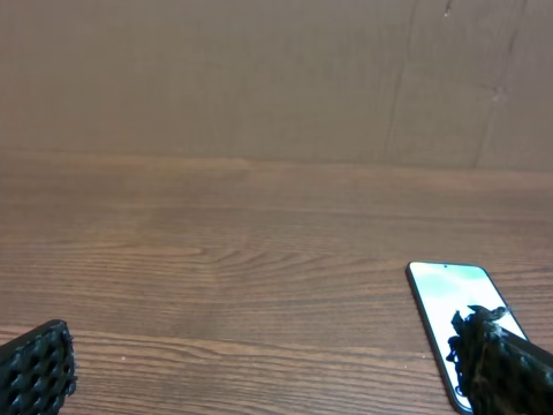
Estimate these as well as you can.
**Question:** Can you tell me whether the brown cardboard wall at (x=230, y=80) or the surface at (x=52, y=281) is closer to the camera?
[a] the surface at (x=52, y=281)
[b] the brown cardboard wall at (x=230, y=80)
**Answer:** a

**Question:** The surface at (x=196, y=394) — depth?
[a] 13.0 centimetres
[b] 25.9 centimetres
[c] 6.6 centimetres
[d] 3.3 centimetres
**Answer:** b

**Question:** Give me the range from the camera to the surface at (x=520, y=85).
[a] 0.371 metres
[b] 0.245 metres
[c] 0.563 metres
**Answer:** c

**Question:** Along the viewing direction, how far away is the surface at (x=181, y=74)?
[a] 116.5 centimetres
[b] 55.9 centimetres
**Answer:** b

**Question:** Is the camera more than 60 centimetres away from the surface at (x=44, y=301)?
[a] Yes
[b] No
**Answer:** b

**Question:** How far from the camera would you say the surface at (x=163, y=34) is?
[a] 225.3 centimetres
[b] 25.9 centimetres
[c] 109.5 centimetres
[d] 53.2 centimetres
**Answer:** d

